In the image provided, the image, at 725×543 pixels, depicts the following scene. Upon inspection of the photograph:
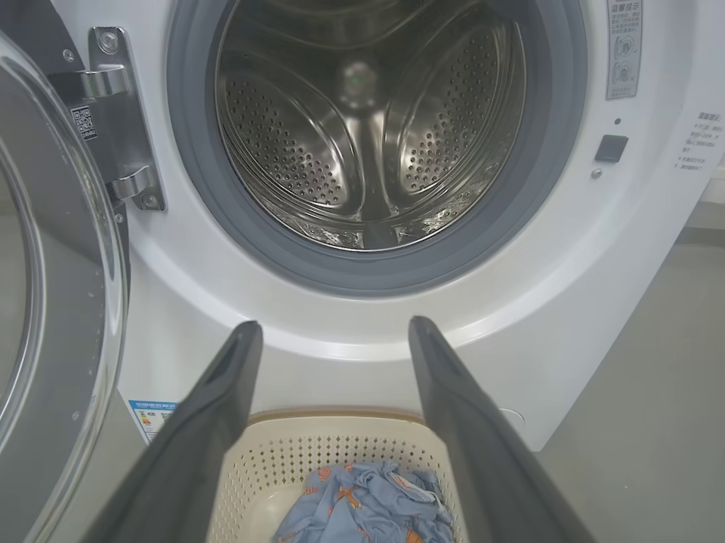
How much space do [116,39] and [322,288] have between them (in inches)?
10.18

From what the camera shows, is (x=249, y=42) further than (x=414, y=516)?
Yes

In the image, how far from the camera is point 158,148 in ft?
0.941

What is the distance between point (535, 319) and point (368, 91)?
1.294 ft

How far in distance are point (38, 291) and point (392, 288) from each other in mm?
283

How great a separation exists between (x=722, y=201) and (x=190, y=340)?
1.826m

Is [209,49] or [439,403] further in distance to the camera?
[209,49]

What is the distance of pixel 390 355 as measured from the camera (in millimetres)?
420

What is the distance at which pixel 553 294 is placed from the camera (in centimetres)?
37.8

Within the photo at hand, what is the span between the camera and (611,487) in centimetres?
53.4

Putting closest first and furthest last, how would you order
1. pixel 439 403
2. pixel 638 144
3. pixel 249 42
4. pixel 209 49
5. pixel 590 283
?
pixel 439 403
pixel 209 49
pixel 638 144
pixel 590 283
pixel 249 42

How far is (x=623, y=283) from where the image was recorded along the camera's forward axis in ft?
1.221

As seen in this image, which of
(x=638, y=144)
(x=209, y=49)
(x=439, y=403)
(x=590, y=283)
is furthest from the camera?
(x=590, y=283)

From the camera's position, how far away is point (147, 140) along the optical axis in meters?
0.278

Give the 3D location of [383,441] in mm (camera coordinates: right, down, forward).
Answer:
(25, 212, 472)

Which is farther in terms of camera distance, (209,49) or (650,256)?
(650,256)

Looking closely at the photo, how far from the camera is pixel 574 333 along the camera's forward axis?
410 mm

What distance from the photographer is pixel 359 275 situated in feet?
1.238

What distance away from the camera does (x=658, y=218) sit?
332 millimetres

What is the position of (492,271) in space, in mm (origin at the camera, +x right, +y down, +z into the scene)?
(127, 1, 378)

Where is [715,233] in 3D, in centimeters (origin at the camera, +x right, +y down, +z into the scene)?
(112.2, -12.1, 119.8)

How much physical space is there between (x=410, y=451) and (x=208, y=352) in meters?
0.272

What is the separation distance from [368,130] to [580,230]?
35.3 centimetres
